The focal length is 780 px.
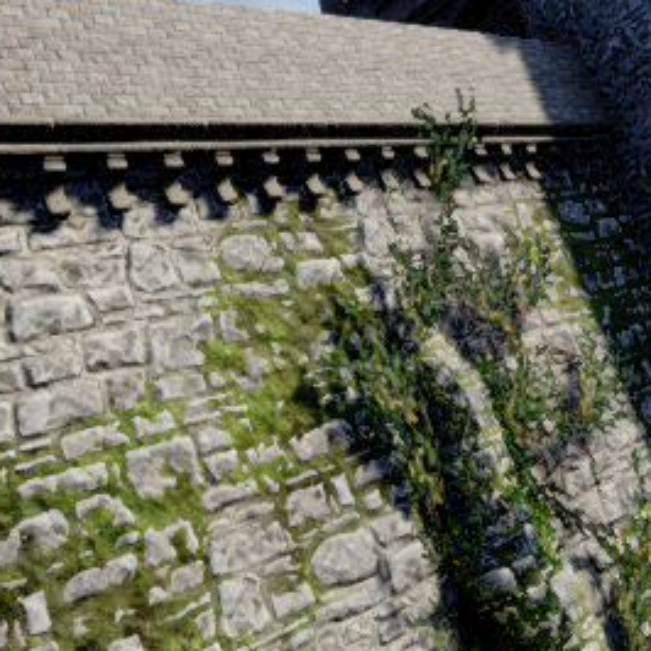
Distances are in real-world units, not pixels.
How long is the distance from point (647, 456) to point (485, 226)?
20.5ft

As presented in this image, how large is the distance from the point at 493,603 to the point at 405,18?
18660 mm

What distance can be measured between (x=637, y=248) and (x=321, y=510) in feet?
41.9

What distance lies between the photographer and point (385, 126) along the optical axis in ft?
50.6

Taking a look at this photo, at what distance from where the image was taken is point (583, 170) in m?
20.6

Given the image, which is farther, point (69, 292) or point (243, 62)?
point (243, 62)

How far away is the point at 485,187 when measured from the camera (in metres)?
17.8

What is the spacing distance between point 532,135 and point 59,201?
12234mm

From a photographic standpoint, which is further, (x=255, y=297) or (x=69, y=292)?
(x=255, y=297)

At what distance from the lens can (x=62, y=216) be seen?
11.1m

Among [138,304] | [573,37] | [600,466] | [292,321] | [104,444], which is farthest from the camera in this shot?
[573,37]

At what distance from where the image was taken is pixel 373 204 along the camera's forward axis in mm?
15345

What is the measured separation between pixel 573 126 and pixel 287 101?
9323 millimetres

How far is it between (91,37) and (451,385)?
28.3 feet

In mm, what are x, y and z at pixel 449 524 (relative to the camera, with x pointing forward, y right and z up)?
(13845, 2021, -3212)

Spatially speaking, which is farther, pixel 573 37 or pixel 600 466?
pixel 573 37

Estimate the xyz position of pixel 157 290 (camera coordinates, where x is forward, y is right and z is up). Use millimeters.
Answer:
(11871, -2579, 597)

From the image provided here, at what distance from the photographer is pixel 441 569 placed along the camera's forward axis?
1379cm

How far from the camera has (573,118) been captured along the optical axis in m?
20.2

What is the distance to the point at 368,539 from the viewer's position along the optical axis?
13.1 m

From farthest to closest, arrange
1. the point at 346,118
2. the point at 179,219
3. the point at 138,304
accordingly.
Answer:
the point at 346,118 > the point at 179,219 > the point at 138,304

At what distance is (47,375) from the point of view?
34.5 ft

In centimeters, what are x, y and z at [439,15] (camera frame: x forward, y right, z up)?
(2478, 372, 1024)
